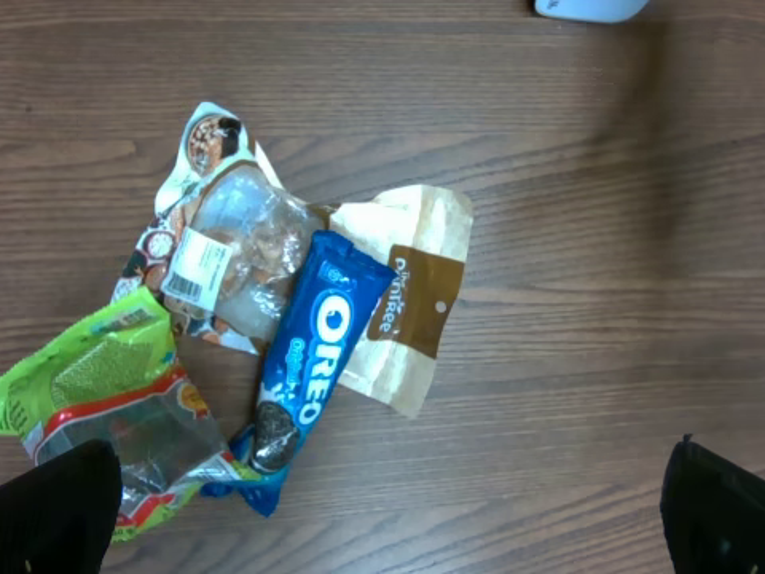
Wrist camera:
What distance lies between the snack bag at column 101, row 388 and the tips of the gripper (mm)? Reply in plain English.
Answer: The distance separating the snack bag at column 101, row 388 from the fingertips is 274 mm.
